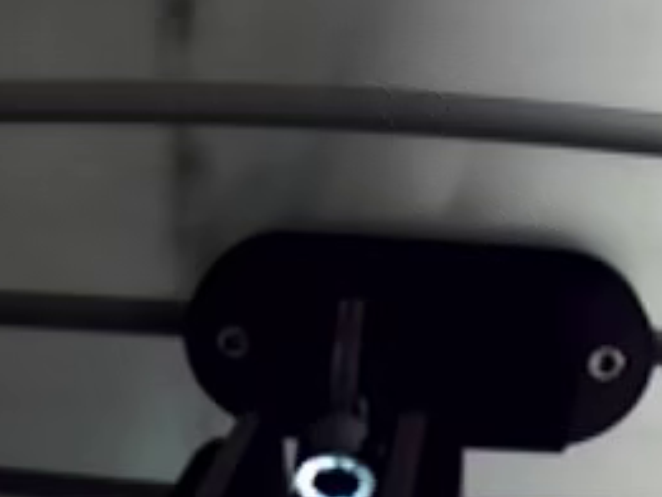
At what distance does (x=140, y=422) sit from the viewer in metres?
0.236

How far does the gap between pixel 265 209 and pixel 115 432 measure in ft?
0.233

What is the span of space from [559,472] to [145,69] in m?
0.136

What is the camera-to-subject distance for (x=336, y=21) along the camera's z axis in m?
0.198

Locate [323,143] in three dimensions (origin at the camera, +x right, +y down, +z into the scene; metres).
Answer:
(-0.002, -0.022, 0.207)

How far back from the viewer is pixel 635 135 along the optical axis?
0.674 feet

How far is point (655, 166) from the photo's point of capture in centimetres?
20.2

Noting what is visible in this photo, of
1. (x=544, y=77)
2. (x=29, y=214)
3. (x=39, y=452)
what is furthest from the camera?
(x=39, y=452)

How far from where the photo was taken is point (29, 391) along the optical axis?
0.236m

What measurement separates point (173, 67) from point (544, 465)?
0.128 metres

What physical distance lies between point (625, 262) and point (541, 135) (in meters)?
0.034

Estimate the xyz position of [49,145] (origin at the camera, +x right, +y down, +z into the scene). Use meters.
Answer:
(-0.064, -0.024, 0.213)

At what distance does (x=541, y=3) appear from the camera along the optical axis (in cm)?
19.2

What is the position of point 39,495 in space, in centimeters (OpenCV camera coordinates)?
(-8.1, 6.4, 24.9)

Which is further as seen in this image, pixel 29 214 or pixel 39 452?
pixel 39 452

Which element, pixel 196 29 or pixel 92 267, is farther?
pixel 92 267

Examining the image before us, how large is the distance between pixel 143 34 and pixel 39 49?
2.4cm

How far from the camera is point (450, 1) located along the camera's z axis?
0.194 metres

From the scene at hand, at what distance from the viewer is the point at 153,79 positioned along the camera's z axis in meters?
0.208

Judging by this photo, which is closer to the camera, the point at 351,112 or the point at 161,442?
the point at 351,112

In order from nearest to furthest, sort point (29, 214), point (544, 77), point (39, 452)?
1. point (544, 77)
2. point (29, 214)
3. point (39, 452)

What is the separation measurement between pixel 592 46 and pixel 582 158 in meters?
0.025

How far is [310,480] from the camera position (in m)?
0.171
